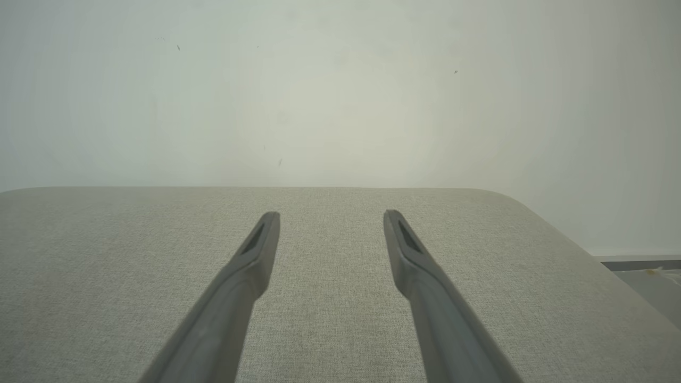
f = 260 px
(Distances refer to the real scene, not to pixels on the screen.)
The distance from pixel column 579, row 75 to pixel column 384, row 172 is forty-five centimetres.
From where the picture was taken, pixel column 68, row 82 is about fifty-four centimetres away.
The scene depth at pixel column 150, row 106 is fifty-six centimetres.
Seen from the camera, pixel column 367, row 367 lies at a depth of nineteen centimetres.
From the viewpoint of this photo, pixel column 412, row 42 is fifty-one centimetres away.
Looking at pixel column 106, row 199 and pixel column 579, row 75, the camera sits closer to pixel column 106, row 199.
